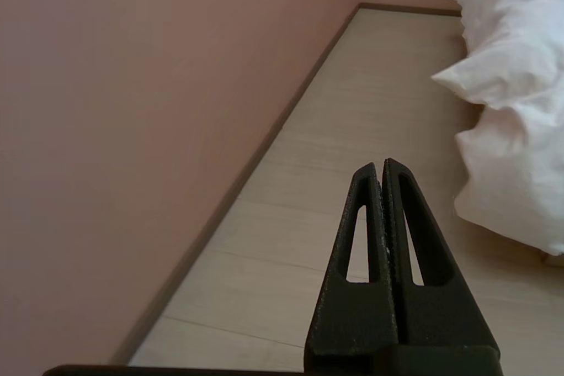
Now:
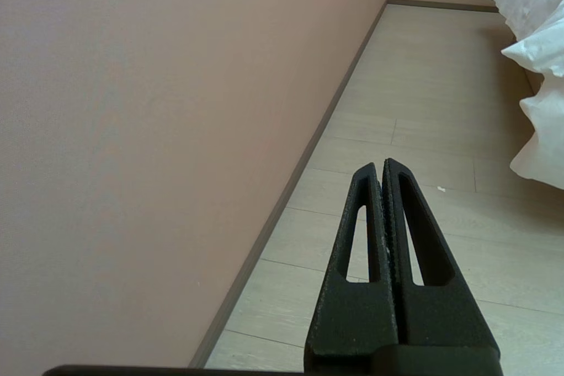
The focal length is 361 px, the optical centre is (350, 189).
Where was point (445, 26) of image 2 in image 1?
[416, 33]
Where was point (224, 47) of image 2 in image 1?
[57, 85]
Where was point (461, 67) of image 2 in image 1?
[426, 78]
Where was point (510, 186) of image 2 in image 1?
[462, 220]
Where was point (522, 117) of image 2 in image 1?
hidden
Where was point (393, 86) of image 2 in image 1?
[349, 101]
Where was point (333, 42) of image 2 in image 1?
[273, 57]
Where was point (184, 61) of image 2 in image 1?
out of view
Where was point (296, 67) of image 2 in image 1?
[209, 92]
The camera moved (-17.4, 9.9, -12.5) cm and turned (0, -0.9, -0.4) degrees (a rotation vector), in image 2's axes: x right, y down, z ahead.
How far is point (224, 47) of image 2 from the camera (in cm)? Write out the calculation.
Same point in image 1: (57, 85)
Lens distortion: small
With the camera's turn undone = (57, 85) rotated by (0, 0.9, 0.4) degrees = (67, 84)
Shift in x = 67 - 224 = -157 px
Pixels from centre = 67 - 350 = -283 px
Depth = (focal length * move right - pixels from centre * move ahead) / shift = (361 * (-17.4) - (-283) * (-12.5)) / (-157) = (-6281.4 - 3537.5) / (-157) = -9818.9 / (-157) = 62.5 cm
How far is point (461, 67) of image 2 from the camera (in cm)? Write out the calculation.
Same point in image 1: (426, 78)
Lens distortion: small
With the camera's turn undone = (426, 78) rotated by (0, 0.9, 0.4) degrees = (433, 78)
Shift in x = 433 - 461 = -28 px
Pixels from centre = 433 - 350 = 83 px
Depth = (focal length * move right - pixels from centre * move ahead) / shift = (361 * (-17.4) - 83 * (-12.5)) / (-28) = (-6281.4 - (-1037.5)) / (-28) = -5243.9 / (-28) = 187.3 cm
